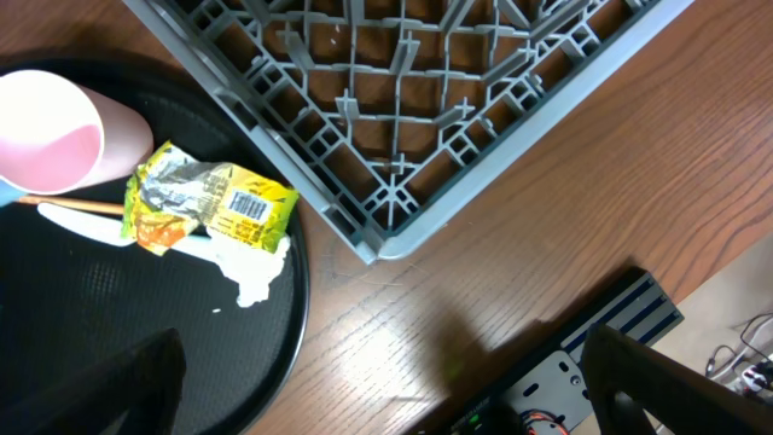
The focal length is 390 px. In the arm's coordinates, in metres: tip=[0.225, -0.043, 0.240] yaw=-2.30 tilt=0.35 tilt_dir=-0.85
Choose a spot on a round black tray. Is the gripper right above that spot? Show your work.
Round black tray: pixel (92, 295)
Going straight down, the gripper lands at: (372, 251)
Error right in the image ≈ -0.242 m
Error up in the image ≈ -0.054 m
Image right, in the arm's axes = (cos(yaw), sin(yaw)) = (cos(-2.30), sin(-2.30)) = (-0.666, -0.746)
Image up, in the arm's axes = (-sin(yaw), cos(yaw)) = (0.746, -0.666)
Move = error right × image right + error up × image up = -0.242 × (-0.666, -0.746) + (-0.054) × (0.746, -0.666) = (0.121, 0.216) m
New position = tip + move = (0.225, -0.043) + (0.121, 0.216) = (0.346, 0.173) m
Distance to move = √(0.121² + 0.216²) = 0.248 m
Lined up (within 0.02 m)? 0.248 ≥ 0.02, so no
